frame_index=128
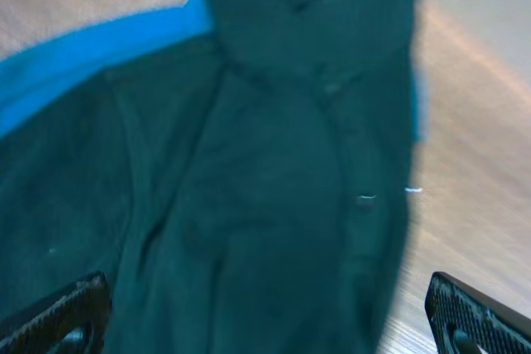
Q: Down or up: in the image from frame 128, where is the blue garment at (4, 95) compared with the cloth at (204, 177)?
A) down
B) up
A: B
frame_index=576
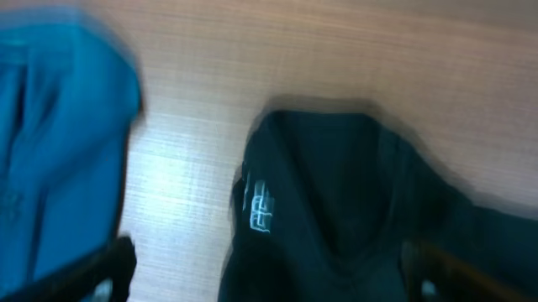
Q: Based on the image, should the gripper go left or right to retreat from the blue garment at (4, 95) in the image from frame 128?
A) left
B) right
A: B
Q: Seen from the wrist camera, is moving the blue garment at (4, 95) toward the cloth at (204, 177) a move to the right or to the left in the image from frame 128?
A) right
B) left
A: A
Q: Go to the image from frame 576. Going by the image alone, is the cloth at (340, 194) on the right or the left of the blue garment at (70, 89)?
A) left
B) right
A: B
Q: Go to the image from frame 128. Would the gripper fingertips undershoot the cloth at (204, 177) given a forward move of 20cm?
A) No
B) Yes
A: A
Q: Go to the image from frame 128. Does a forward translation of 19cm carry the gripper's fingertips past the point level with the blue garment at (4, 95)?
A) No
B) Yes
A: B
